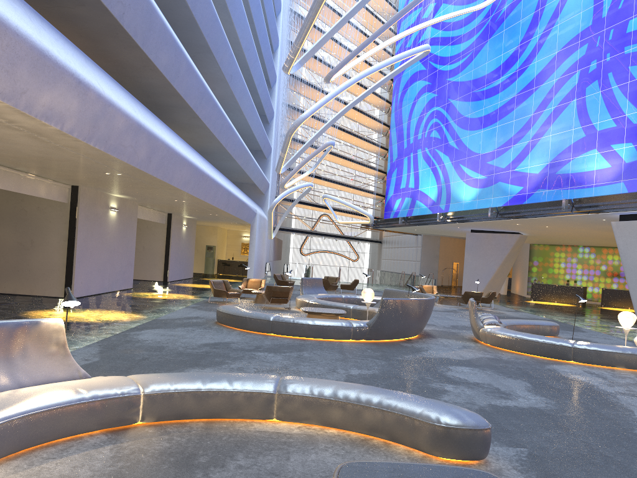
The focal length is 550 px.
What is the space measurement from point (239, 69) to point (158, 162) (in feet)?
36.7

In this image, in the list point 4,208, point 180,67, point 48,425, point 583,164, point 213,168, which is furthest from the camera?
point 583,164

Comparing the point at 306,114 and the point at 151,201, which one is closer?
the point at 151,201

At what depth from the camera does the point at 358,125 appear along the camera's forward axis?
183 ft

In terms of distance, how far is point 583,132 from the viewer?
23.4m

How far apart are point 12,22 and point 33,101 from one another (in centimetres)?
126

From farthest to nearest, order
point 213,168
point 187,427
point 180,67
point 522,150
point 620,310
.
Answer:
point 620,310 > point 522,150 > point 213,168 > point 180,67 > point 187,427

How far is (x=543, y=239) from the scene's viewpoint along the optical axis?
3612 cm

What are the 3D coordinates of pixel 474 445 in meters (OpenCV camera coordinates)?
(1.40, 1.68, 4.96)

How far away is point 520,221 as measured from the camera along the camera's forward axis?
27.6m

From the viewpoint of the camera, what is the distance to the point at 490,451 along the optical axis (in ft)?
17.7

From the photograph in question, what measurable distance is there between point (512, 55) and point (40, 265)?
79.8 feet

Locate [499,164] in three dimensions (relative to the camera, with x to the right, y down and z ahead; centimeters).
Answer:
(949, -492, 2895)

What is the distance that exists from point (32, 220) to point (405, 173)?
2771 cm

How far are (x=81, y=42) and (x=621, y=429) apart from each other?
14.1m

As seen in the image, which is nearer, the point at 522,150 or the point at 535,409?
the point at 535,409

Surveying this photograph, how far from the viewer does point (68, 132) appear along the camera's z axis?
873 cm

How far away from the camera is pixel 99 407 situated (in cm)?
506

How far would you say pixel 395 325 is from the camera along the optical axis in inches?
480

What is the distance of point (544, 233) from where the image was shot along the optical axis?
31.8 metres

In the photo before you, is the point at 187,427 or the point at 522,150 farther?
the point at 522,150

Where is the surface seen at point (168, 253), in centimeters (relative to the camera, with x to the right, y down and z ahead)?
(-747, -24, 2753)

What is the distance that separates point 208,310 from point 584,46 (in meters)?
19.6
